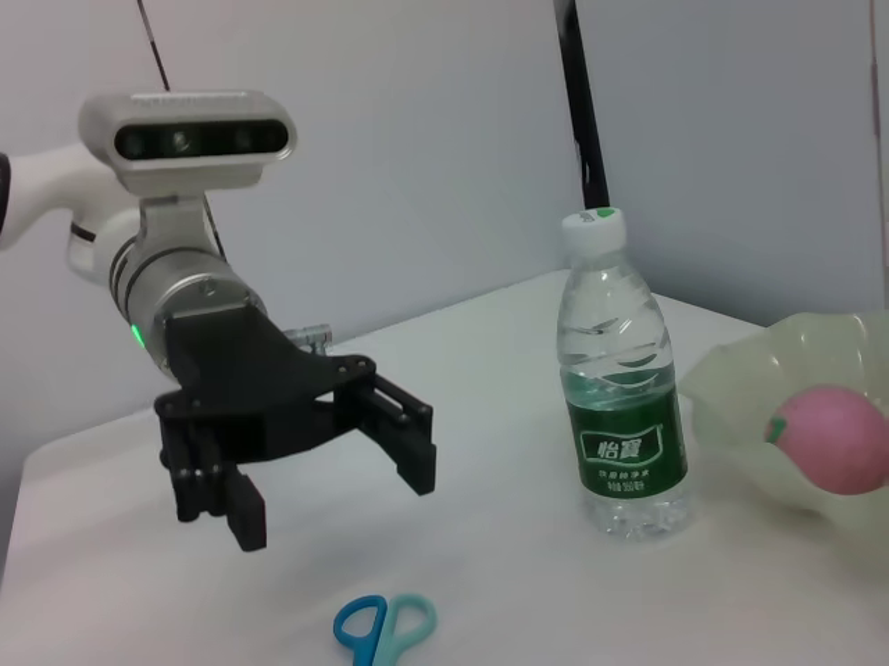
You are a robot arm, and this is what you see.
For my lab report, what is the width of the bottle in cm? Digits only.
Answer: 5.7
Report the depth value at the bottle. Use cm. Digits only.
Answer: 42.5
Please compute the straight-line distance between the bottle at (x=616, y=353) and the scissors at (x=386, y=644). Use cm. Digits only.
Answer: 18.4
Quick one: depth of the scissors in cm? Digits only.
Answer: 41.7
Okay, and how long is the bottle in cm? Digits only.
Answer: 17.9
